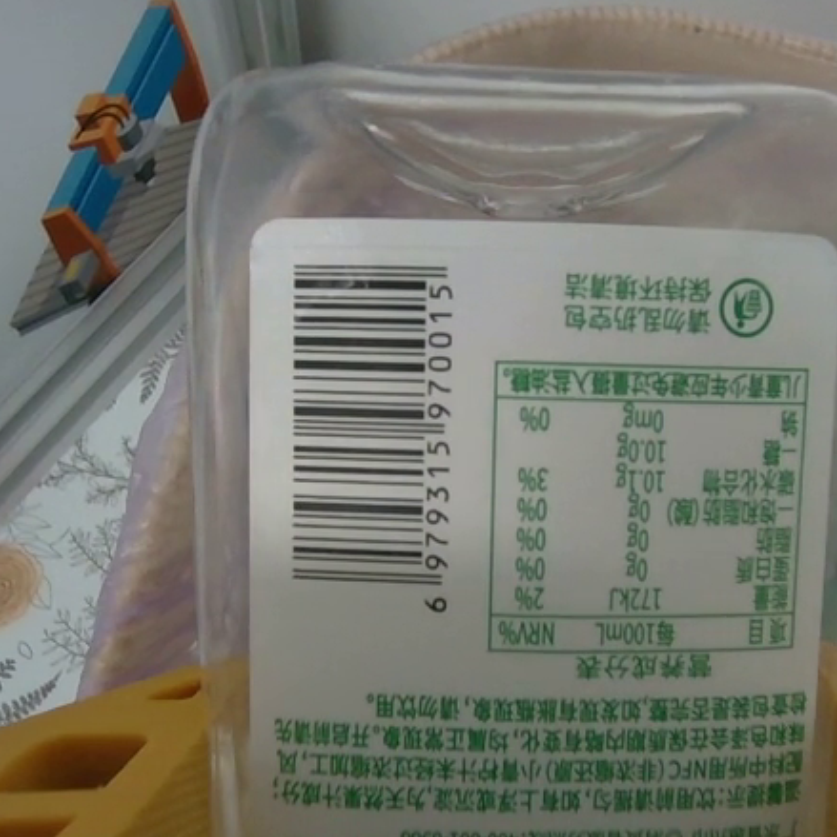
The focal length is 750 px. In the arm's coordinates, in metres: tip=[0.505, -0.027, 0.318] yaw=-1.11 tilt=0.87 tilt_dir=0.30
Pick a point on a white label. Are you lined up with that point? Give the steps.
White label: at (540, 443)
Where the gripper would land, going straight down: (519, 686)
Gap right in the picture: about -0.005 m (measured parallel to the ground, though from here the point appears right of the landing spot)
Gap up in the picture: about 0.018 m
Picture right, in the arm's axes = (cos(yaw), sin(yaw)) = (cos(-1.11), sin(-1.11)) = (0.445, -0.896)
Picture up, in the arm's axes = (-sin(yaw), cos(yaw)) = (0.896, 0.445)
Move = gap right * picture right + gap up * picture up = -0.005 * (0.445, -0.896) + 0.018 * (0.896, 0.445) = (0.014, 0.012) m
New position = tip + move = (0.505, -0.027) + (0.014, 0.012) = (0.519, -0.015) m
Length of the move = sqrt(0.014^2 + 0.012^2) = 0.018 m
Lined up (within 0.02 m)? 0.018 < 0.02, so yes
